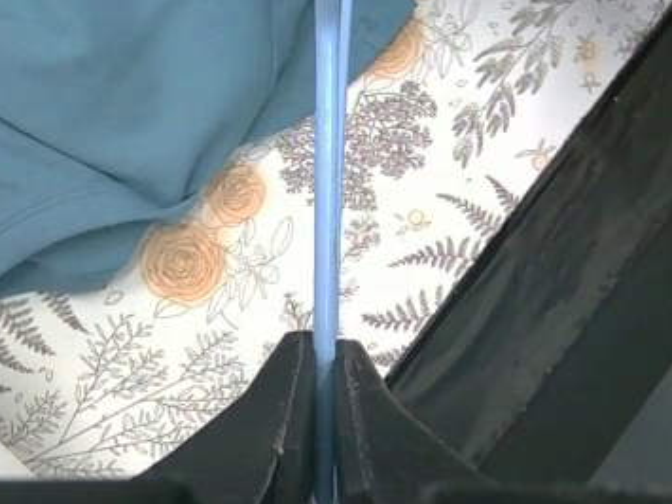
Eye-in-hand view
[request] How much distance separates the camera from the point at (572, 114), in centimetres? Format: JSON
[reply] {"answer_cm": 38.9}
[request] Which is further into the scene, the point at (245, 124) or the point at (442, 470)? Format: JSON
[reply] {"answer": "point at (245, 124)"}
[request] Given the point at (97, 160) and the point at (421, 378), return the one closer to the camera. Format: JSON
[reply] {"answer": "point at (97, 160)"}
